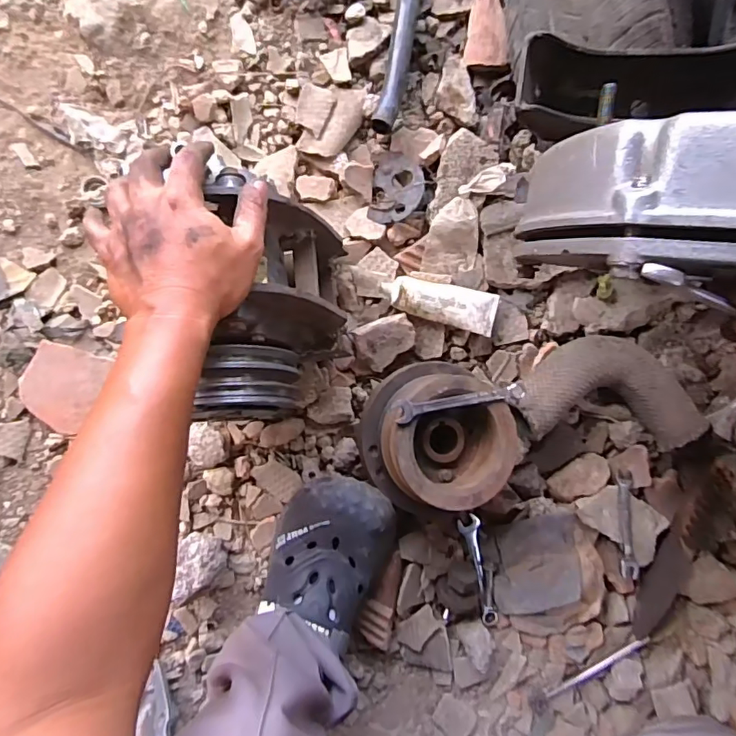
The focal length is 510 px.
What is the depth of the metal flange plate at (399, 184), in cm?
55.0
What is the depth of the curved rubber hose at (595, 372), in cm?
55.7
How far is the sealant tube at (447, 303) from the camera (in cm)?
55.5
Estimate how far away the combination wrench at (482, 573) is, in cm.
59.2
